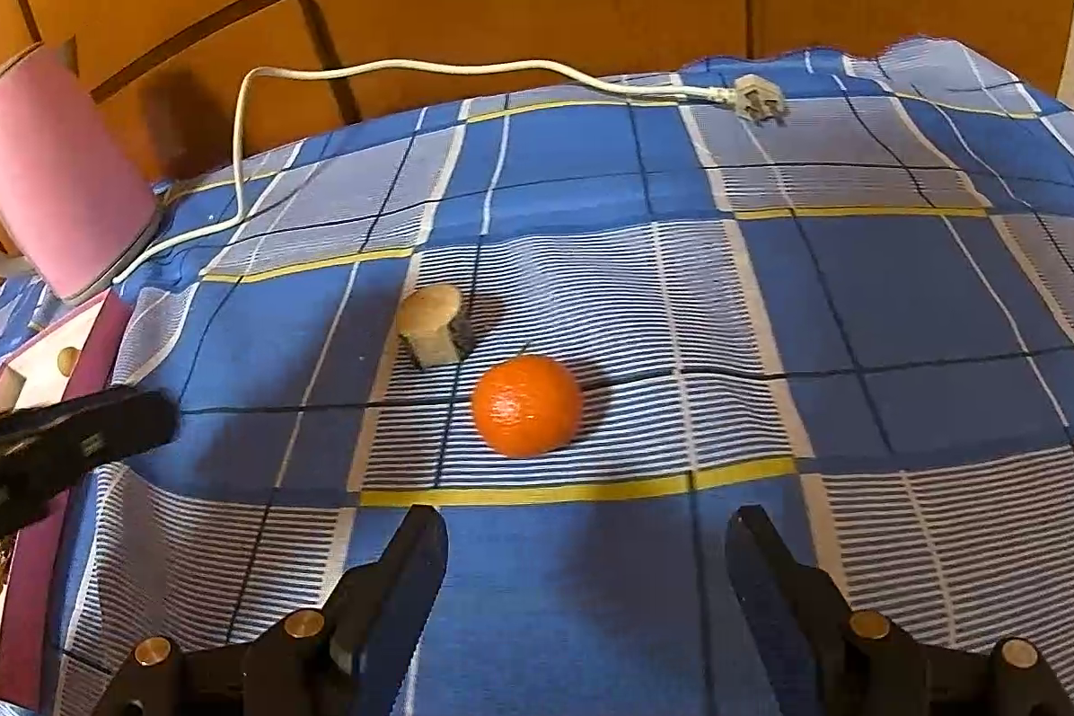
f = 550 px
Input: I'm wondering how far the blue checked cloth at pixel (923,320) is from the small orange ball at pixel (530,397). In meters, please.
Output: approx. 0.178 m
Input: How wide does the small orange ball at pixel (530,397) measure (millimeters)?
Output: approx. 38 mm
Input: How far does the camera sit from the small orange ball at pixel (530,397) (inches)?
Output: approx. 7.2 in
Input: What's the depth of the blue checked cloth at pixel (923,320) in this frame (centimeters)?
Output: approx. 21.7 cm
